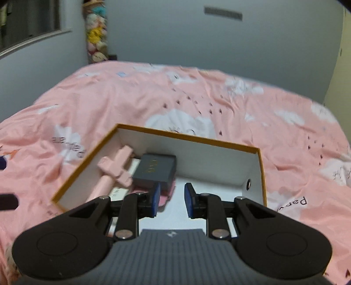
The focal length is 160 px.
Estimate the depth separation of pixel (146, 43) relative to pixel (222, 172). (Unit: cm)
Approximately 128.1 centimetres.
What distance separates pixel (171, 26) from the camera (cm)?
Approximately 144.0 centimetres.
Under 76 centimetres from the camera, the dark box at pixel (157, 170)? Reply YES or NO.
YES.
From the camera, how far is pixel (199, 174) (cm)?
Approximately 35.6 centimetres.
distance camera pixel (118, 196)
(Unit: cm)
Approximately 28.8 centimetres.
